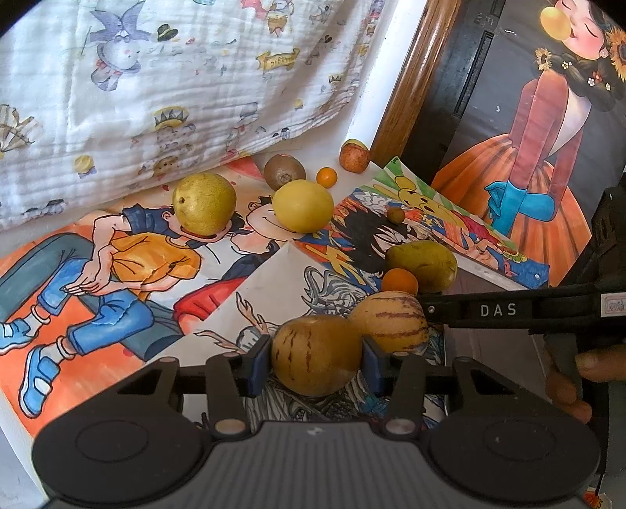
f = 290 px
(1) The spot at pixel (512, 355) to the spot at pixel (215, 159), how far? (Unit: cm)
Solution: 37
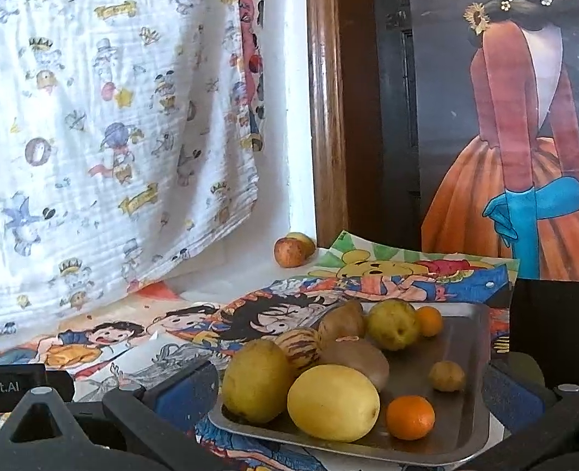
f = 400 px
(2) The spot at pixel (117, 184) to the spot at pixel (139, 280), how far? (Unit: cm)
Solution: 14
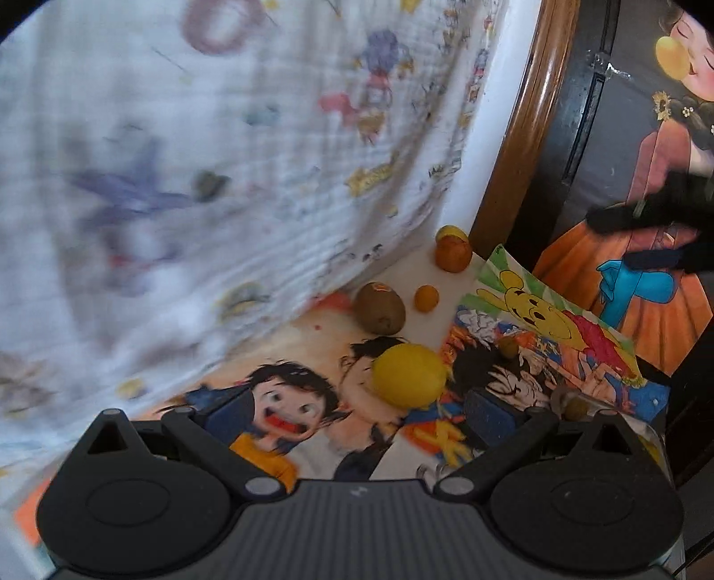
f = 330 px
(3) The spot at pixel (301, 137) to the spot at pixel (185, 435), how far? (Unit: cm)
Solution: 15
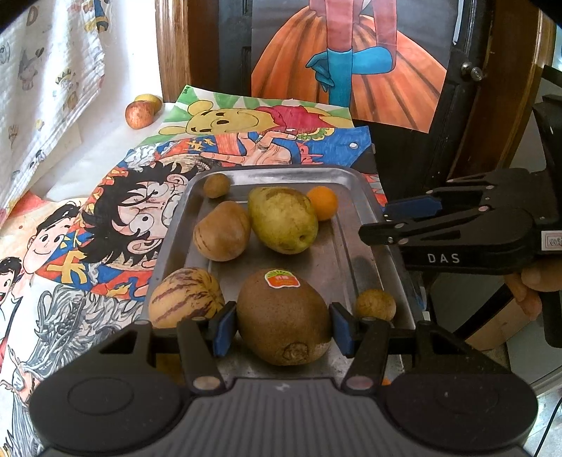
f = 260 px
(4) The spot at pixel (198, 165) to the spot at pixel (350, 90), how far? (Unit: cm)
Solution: 58
